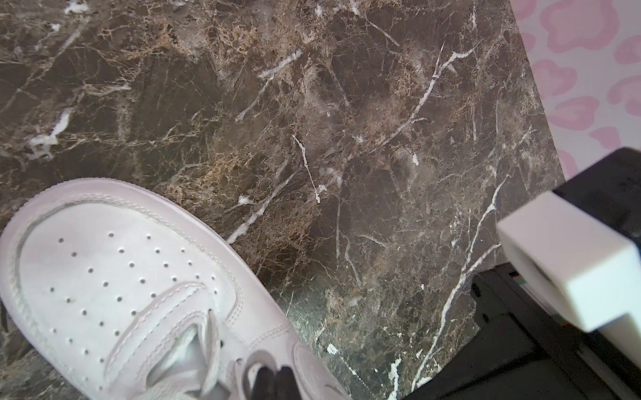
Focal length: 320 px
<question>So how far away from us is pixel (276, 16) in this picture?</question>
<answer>9.7 inches</answer>
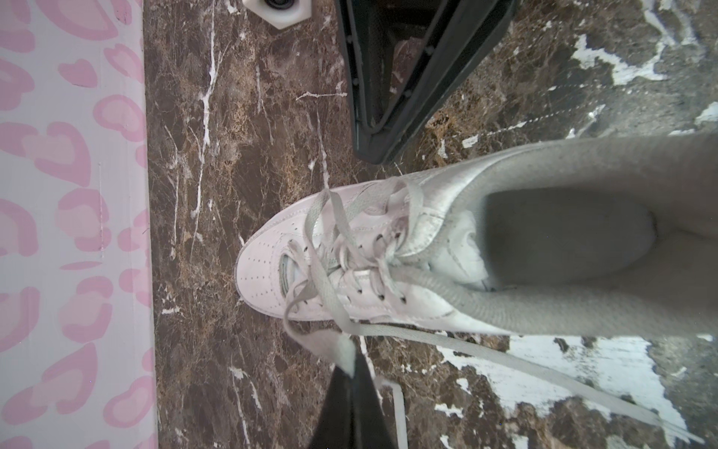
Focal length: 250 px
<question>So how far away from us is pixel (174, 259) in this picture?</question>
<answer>13.0 inches</answer>
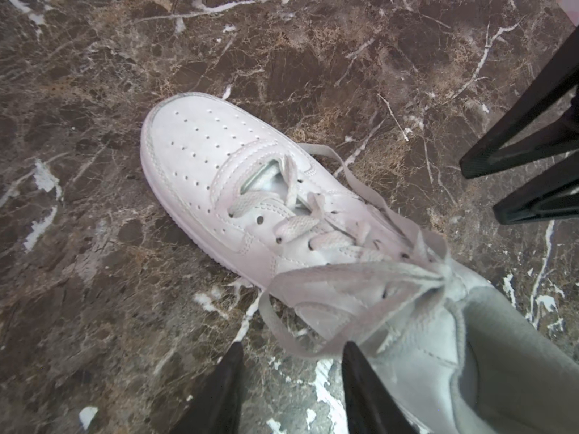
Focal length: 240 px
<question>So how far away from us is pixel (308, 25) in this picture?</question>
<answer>9.8 inches</answer>
